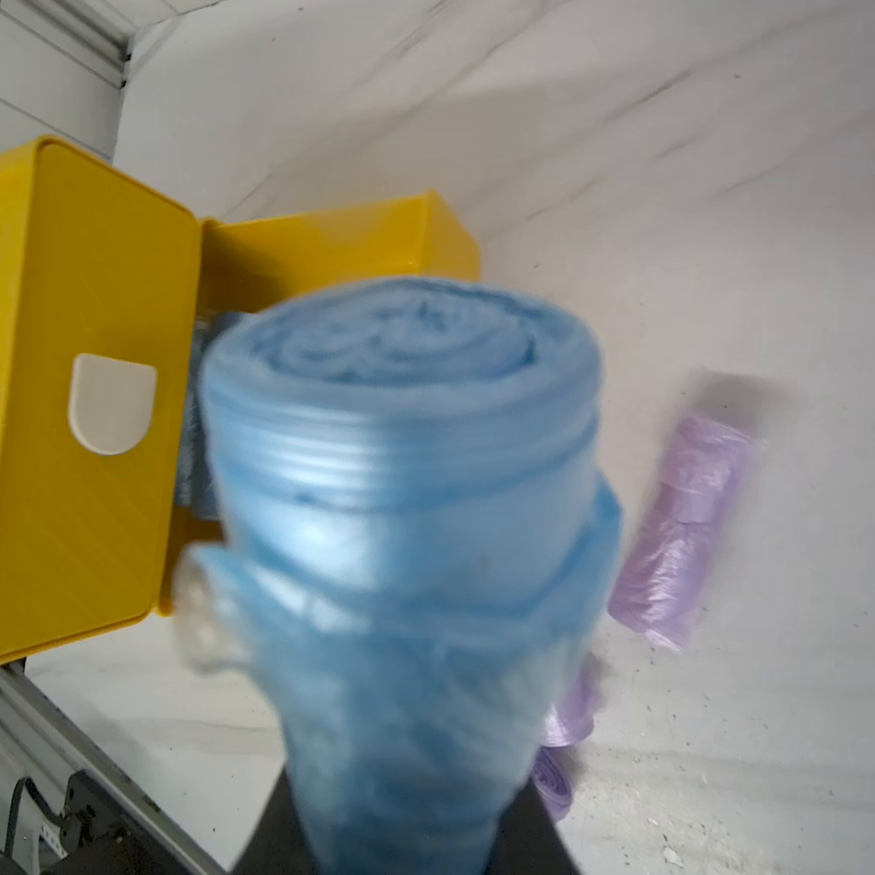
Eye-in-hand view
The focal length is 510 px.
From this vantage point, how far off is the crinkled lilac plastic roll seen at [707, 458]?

about 23.9 cm

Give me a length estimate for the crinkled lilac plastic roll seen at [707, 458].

about 10.1 cm

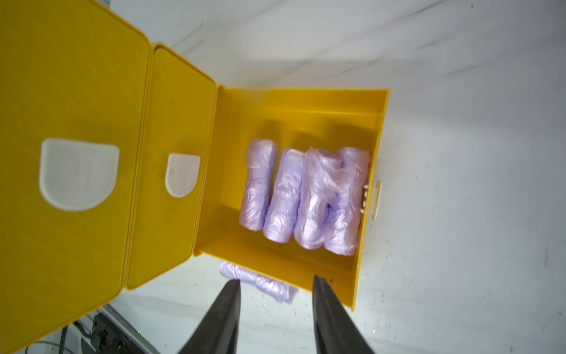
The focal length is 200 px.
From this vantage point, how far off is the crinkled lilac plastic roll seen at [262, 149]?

about 23.4 cm

